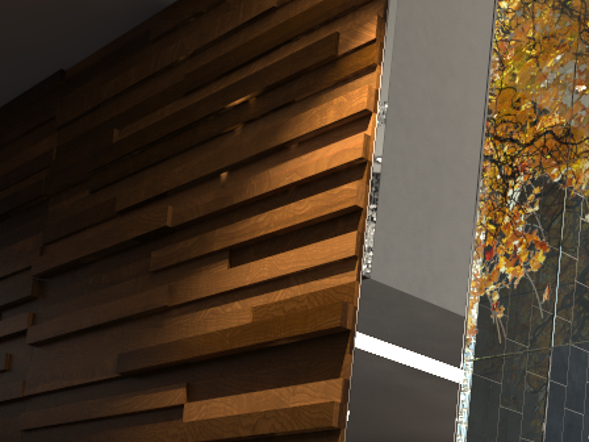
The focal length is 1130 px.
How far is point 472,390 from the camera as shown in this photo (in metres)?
3.54

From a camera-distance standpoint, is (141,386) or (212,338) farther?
(141,386)

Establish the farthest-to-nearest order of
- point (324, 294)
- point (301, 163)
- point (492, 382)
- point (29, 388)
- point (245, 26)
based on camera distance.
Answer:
1. point (492, 382)
2. point (29, 388)
3. point (245, 26)
4. point (301, 163)
5. point (324, 294)

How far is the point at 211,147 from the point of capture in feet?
8.93

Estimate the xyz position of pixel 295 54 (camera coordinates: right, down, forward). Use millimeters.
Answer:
(3, -323, 2526)

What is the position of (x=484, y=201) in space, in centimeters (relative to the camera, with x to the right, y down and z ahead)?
(60, -6, 377)

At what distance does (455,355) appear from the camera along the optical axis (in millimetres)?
2331

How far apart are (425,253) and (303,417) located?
0.43 metres

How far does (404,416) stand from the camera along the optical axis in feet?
7.22

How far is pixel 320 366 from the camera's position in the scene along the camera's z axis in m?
2.19

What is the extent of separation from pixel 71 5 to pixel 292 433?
4.61 feet

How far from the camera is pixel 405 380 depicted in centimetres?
222

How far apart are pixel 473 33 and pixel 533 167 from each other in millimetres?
1186

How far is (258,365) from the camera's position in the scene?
2.34m

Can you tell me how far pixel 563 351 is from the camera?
9747 millimetres

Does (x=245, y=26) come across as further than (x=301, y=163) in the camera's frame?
Yes

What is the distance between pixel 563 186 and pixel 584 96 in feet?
0.87

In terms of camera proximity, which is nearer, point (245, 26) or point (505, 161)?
point (245, 26)

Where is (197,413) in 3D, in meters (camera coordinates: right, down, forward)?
(-0.21, 0.40, 2.44)

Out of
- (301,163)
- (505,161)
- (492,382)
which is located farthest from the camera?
(505,161)

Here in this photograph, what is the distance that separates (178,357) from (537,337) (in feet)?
4.33

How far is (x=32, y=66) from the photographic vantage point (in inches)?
135

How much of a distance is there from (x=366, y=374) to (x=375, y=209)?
315 millimetres
